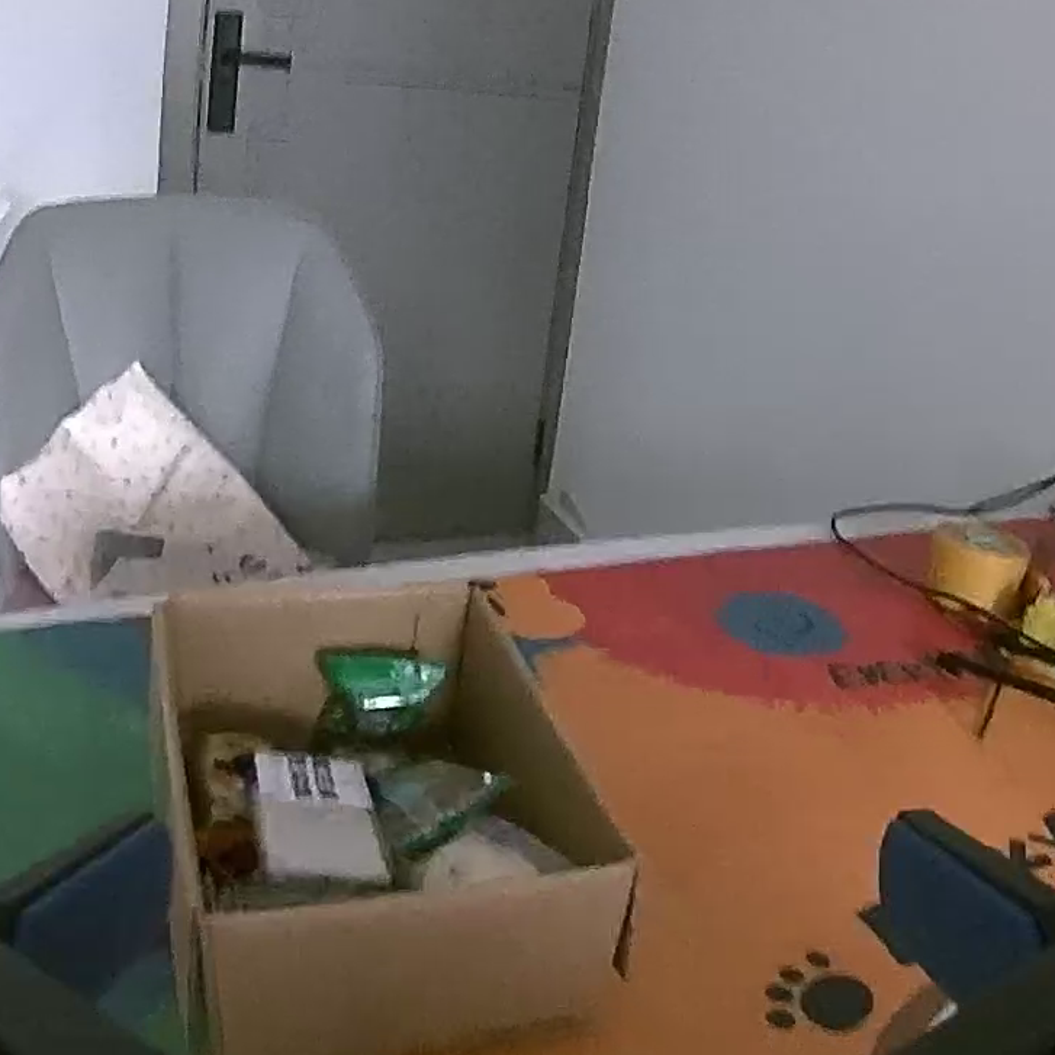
Does the green snack packet @ (x=382, y=690) come in wider than 1.1 inches?
A) Yes
B) No
Answer: A
How must the green snack packet @ (x=382, y=690) translate in the camera frame (left/right, up/down, forward/back) to arrive where the cardboard box @ (x=398, y=971) is?
A) 0.9 inches left, then 3.3 inches up, then 5.7 inches back
B) 0.9 inches left, then 3.3 inches down, then 5.7 inches back
C) 0.9 inches right, then 3.3 inches up, then 5.7 inches back
D) 0.9 inches right, then 3.3 inches down, then 5.7 inches back
Answer: D
